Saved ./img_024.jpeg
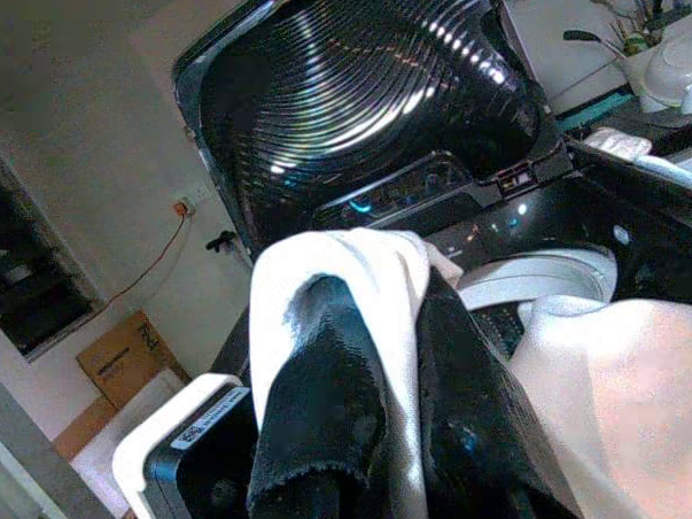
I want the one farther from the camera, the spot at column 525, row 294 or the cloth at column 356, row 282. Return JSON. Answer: {"estimate": "spot at column 525, row 294"}
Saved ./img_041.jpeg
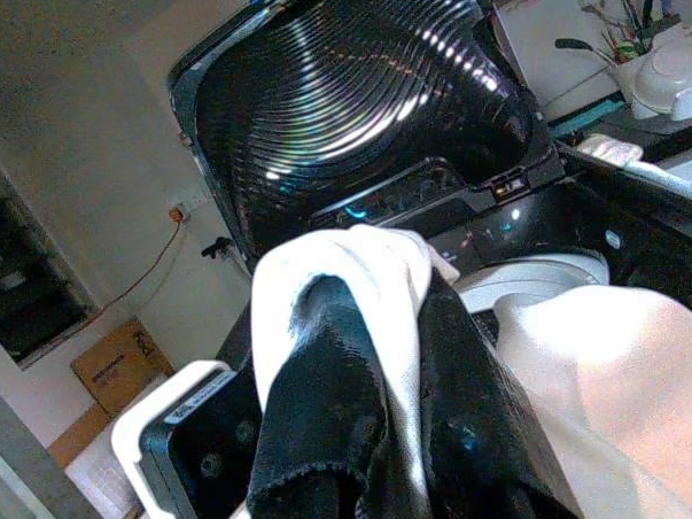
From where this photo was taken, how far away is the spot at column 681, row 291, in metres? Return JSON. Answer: {"estimate_m": 0.40}
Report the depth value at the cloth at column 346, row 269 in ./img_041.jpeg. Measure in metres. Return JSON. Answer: {"estimate_m": 0.07}
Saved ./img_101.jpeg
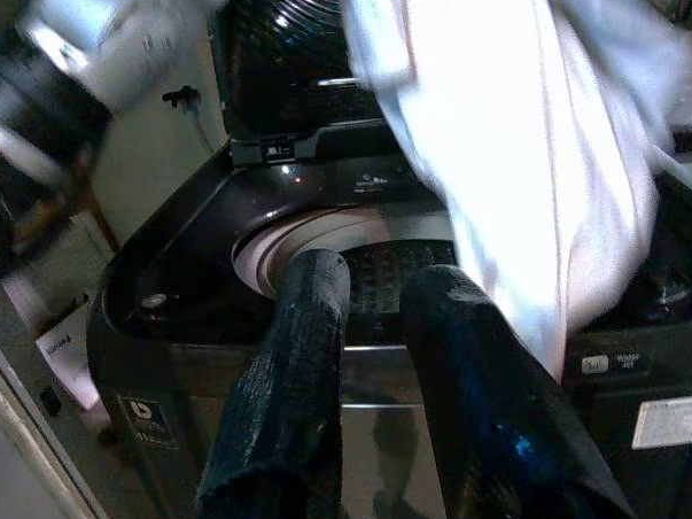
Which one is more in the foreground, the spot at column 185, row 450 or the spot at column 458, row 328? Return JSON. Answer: {"estimate": "spot at column 458, row 328"}
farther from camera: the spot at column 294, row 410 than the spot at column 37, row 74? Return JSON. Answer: {"estimate": false}
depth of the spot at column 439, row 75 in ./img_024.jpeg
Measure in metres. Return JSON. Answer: {"estimate_m": 0.62}
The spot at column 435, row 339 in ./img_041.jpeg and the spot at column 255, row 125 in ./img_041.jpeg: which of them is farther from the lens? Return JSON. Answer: {"estimate": "spot at column 255, row 125 in ./img_041.jpeg"}
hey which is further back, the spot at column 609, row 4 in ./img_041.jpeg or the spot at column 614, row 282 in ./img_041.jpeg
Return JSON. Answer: {"estimate": "spot at column 609, row 4 in ./img_041.jpeg"}
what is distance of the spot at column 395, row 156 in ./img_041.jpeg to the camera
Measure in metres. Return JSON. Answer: {"estimate_m": 0.69}
